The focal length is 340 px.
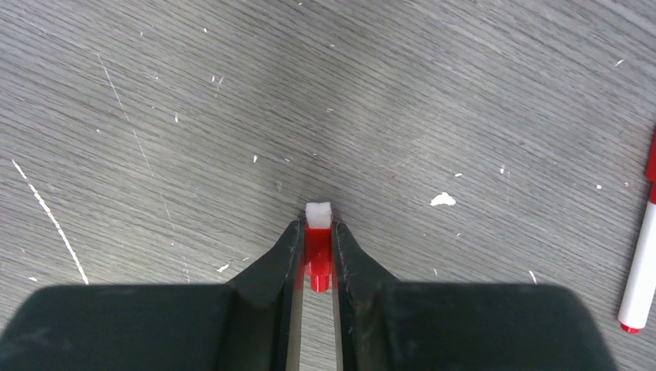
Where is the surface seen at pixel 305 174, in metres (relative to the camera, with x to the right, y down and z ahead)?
(-0.008, -0.006, 0.142)

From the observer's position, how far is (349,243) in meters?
0.112

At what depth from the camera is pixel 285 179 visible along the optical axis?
14.2 cm

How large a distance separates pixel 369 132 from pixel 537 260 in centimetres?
10.4

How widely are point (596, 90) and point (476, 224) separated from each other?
6.9 cm

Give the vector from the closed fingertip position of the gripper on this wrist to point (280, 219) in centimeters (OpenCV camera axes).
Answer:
(-1.6, -0.5, 0.0)

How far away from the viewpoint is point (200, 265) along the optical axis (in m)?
0.158

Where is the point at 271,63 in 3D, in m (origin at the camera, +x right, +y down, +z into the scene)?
(-0.020, -0.047, 0.125)

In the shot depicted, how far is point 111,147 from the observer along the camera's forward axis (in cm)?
13.7

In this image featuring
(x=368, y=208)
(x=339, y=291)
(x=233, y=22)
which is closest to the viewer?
(x=339, y=291)

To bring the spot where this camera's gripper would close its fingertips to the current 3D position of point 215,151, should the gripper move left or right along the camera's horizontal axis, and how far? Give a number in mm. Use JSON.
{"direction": "left", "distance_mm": 42}

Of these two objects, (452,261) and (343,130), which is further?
(452,261)

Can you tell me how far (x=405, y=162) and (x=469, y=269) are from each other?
0.064m

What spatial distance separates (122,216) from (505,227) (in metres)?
0.173

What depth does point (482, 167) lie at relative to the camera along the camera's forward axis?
141mm

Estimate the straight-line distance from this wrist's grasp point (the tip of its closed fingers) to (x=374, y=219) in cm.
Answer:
2.6

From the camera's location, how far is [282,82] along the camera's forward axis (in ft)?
0.419

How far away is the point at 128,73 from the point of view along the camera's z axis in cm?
12.6

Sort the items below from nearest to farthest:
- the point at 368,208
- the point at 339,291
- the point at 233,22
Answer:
the point at 339,291 < the point at 233,22 < the point at 368,208

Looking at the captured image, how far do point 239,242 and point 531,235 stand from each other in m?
0.135

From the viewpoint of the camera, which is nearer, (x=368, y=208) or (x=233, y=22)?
(x=233, y=22)

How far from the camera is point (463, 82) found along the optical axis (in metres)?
0.128

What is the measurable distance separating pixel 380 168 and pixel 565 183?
0.266 feet

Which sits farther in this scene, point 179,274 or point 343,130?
point 179,274

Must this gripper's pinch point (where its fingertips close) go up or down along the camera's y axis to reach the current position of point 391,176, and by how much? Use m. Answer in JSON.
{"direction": "up", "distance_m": 0.024}

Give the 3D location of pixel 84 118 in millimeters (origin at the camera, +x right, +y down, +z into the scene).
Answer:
(-95, -28, 132)

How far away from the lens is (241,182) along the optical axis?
0.143m
